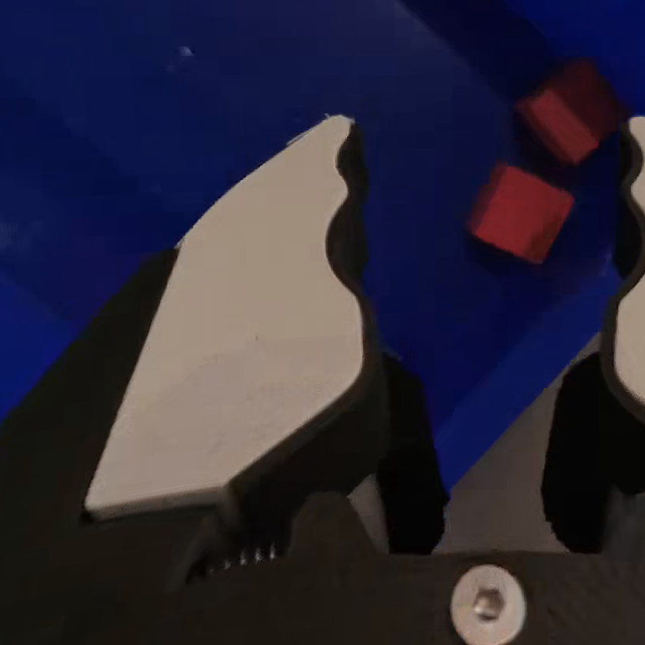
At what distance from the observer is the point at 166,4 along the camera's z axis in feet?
0.682

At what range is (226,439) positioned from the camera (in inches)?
2.97

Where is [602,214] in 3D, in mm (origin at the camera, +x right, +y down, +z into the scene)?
(94, -35, 197)

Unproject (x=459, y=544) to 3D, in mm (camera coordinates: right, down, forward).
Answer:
(55, 81, 259)

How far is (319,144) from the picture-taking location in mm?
114

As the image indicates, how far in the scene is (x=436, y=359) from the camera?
23.3 cm

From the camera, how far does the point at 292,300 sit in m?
0.088

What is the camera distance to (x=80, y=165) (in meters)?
0.228

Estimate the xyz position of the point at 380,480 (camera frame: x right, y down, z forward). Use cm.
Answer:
(2.2, 4.8, 22.4)

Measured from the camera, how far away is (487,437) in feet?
0.621

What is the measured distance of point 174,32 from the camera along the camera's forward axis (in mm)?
211

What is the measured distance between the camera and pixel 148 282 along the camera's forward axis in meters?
0.096
